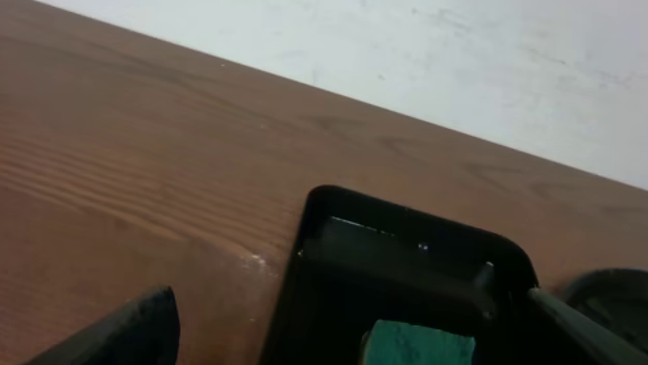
In the photo, the green sponge at (x=416, y=357) is found to the right of the gripper.
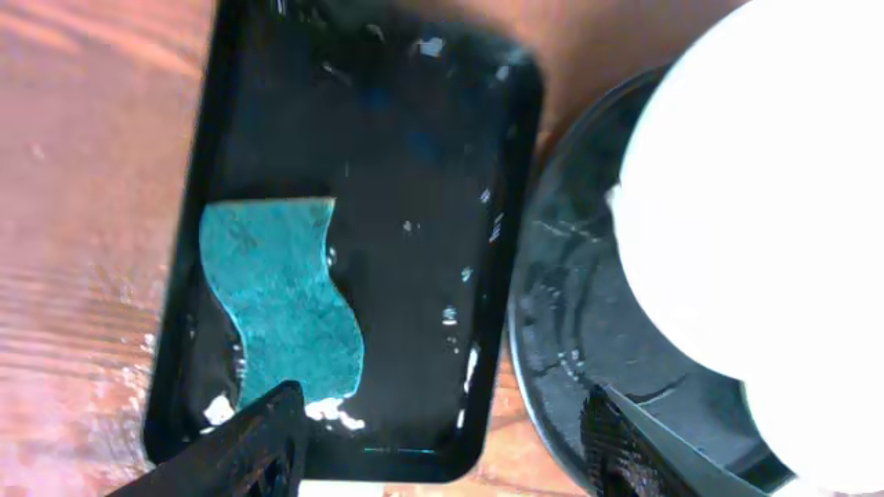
In the photo, the tray at (x=369, y=109) is found to the left of the gripper.
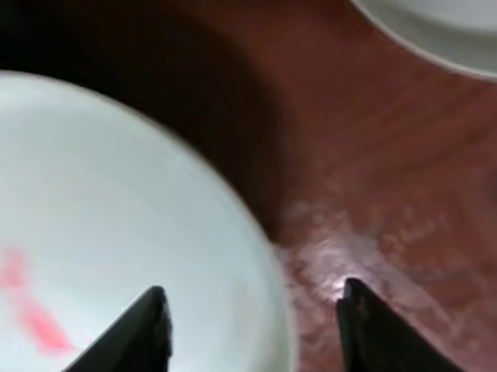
In the photo, the plate at (x=32, y=207) is found to the left of the gripper.
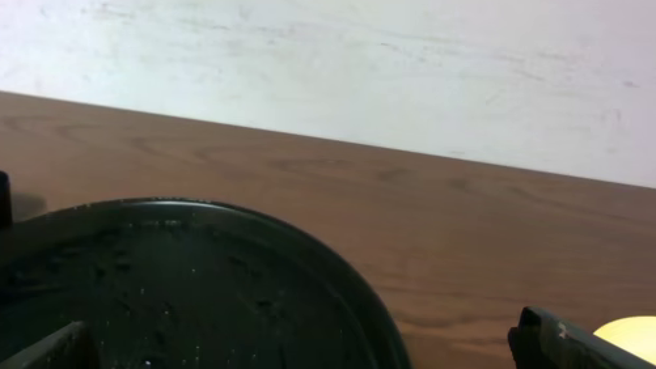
In the photo, the round tray at (x=242, y=329) is found to the left of the gripper.
